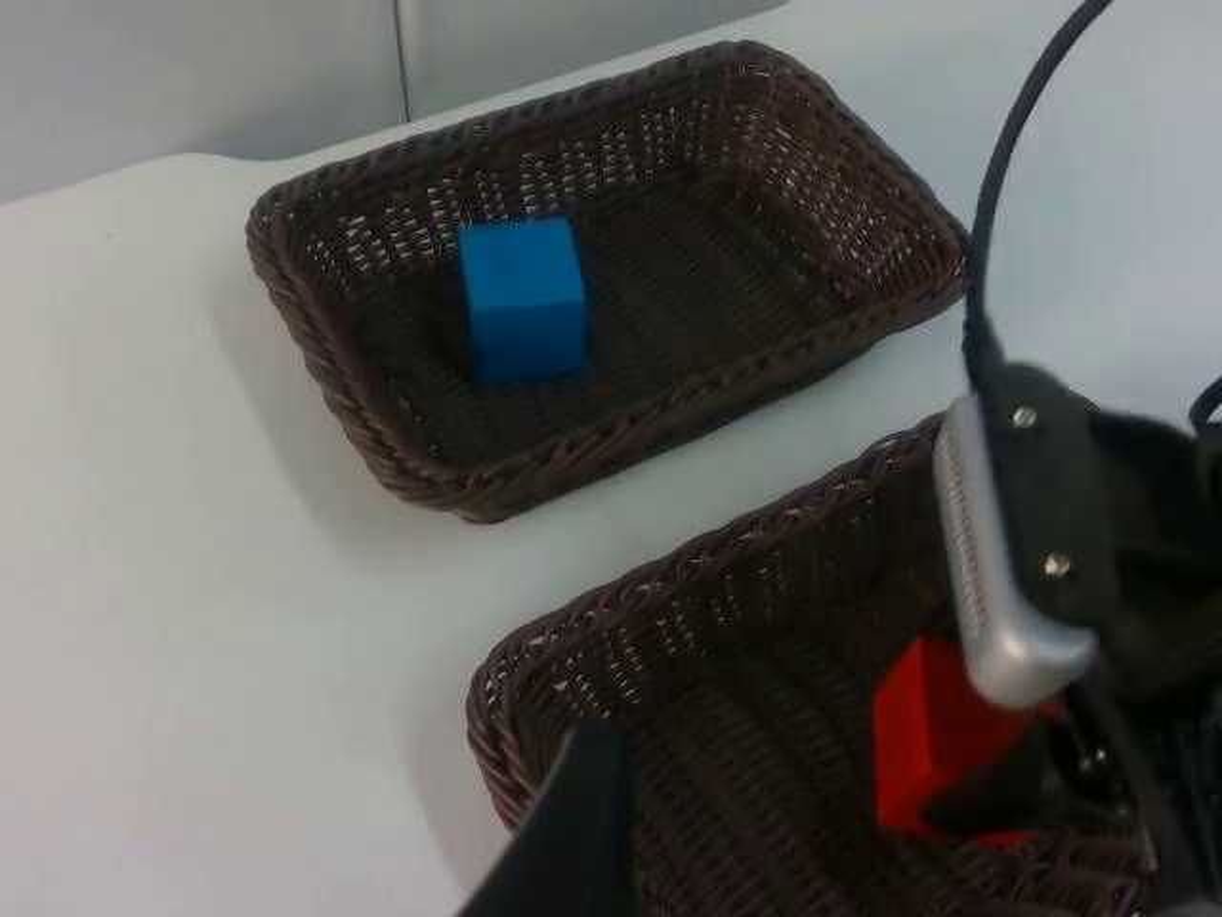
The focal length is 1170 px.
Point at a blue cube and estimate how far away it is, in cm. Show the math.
Position in the image: (520, 266)
Edges: (515, 221), (537, 377)
Size in the image = √((537 - 515)² + (377 - 221)²) = 158 px
True size ≈ 6.9 cm
Distance = focal length × true size / size in the image = 1170 × 6.9 / 158 = 51.1 cm
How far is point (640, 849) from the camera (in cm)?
42.8
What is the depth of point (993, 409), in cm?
29.0
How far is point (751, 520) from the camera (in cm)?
45.0
